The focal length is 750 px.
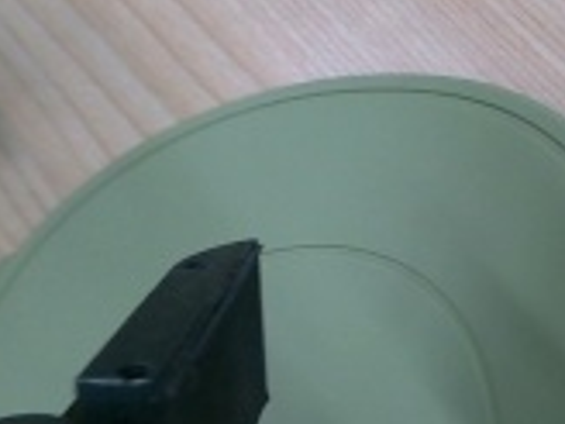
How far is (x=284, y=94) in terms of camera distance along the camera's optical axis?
0.535 feet

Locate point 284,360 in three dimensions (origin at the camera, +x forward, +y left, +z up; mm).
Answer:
(137, -1, -27)

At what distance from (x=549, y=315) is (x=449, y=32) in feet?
0.312

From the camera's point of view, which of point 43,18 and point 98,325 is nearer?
point 98,325

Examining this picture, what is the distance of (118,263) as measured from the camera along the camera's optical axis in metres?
0.167

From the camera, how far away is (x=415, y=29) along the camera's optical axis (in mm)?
186

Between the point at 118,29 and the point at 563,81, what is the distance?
12.0cm

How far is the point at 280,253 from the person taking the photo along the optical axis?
0.492ft

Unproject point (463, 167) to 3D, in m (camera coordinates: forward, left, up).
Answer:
(0.128, -0.032, 0.008)

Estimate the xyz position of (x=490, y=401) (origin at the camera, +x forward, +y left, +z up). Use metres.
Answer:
(0.113, -0.033, -0.030)

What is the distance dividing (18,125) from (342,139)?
0.103 meters

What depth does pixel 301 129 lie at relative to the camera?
15.6 cm

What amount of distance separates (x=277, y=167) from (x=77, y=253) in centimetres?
4.9

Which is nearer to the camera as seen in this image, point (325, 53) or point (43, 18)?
point (325, 53)

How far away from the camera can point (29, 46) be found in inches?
8.77

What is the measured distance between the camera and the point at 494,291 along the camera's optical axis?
119 mm

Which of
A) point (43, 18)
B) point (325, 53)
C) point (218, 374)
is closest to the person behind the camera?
point (218, 374)

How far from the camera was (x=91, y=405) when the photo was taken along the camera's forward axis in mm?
71

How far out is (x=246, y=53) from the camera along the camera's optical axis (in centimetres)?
19.9

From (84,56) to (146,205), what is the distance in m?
0.064

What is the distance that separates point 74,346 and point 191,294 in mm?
82

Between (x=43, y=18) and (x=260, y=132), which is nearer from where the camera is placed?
(x=260, y=132)

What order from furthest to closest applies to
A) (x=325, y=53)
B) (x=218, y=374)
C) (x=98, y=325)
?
(x=325, y=53)
(x=98, y=325)
(x=218, y=374)
